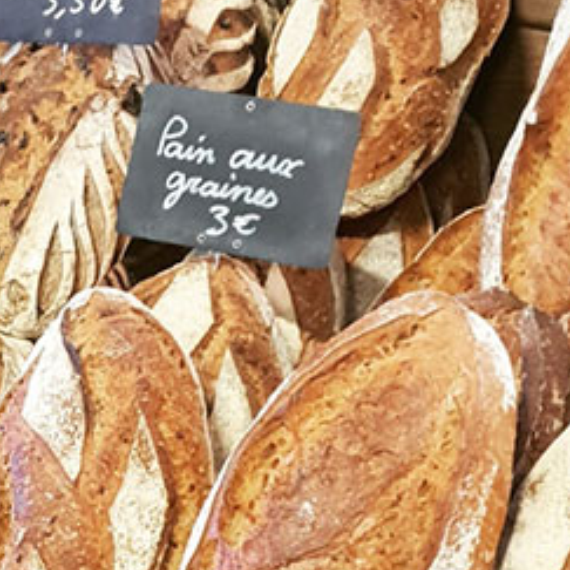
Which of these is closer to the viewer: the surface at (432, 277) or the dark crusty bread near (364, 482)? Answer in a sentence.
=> Looking at the surface at (432, 277) and the dark crusty bread near (364, 482), the camera sits closer to the dark crusty bread near (364, 482).
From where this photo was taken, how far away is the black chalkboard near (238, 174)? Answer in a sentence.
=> Looking through the camera, the black chalkboard near (238, 174) is about 1152 millimetres away.
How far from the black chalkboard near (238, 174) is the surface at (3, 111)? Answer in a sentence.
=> The black chalkboard near (238, 174) lies at a distance from the surface at (3, 111) of about 178 millimetres.
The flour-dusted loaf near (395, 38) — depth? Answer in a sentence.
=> The distance between the camera and the flour-dusted loaf near (395, 38) comes out to 1245 millimetres.
